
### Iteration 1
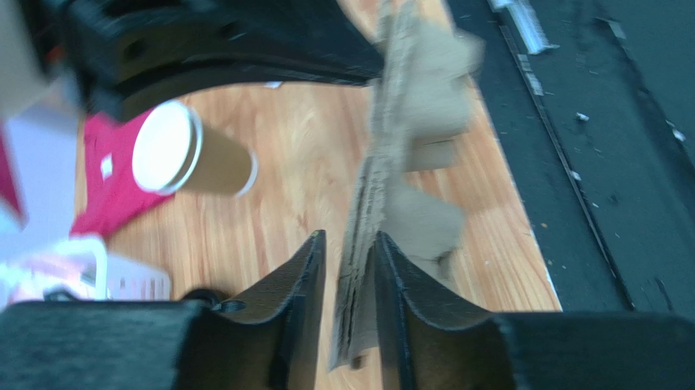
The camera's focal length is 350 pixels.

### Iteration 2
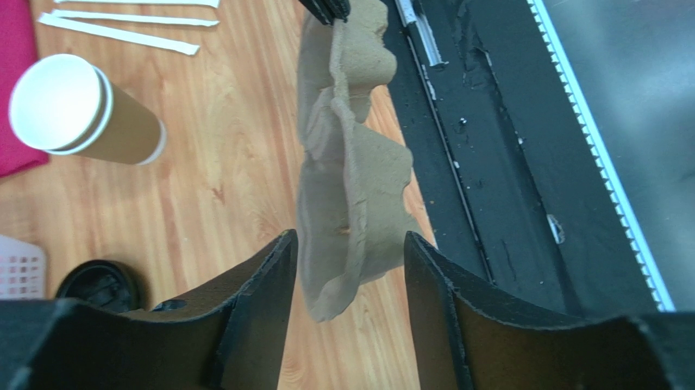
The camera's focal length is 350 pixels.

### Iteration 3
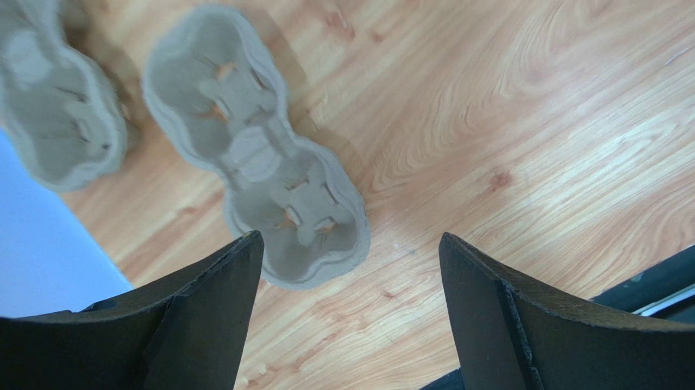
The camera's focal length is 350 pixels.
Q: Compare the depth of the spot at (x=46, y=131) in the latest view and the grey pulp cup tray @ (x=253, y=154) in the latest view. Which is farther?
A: the spot at (x=46, y=131) in the latest view
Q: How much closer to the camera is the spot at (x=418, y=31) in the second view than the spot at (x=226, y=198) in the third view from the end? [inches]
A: 3.0 inches
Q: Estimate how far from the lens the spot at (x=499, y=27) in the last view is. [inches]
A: 9.6 inches
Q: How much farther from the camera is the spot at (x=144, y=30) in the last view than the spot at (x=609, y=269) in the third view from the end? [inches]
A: 2.7 inches
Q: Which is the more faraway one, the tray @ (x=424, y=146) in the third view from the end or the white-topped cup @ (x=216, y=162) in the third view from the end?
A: the white-topped cup
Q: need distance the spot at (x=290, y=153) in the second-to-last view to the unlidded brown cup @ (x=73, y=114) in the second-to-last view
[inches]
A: 7.5 inches
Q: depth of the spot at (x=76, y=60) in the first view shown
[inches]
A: 4.3 inches
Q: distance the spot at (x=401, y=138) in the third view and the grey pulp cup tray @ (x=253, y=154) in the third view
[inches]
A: 4.4 inches
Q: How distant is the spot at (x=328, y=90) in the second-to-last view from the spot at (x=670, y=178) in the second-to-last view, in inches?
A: 12.2 inches
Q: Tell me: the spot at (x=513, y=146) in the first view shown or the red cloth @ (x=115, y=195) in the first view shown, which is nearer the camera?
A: the spot at (x=513, y=146) in the first view shown
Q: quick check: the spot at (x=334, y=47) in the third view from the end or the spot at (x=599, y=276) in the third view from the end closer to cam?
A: the spot at (x=334, y=47) in the third view from the end
